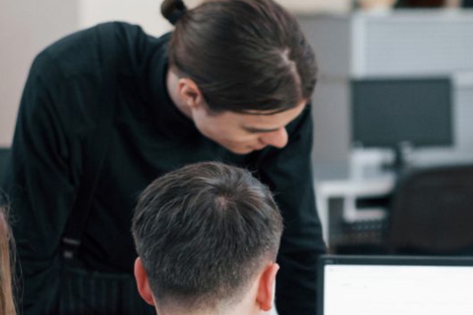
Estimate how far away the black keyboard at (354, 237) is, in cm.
483.6
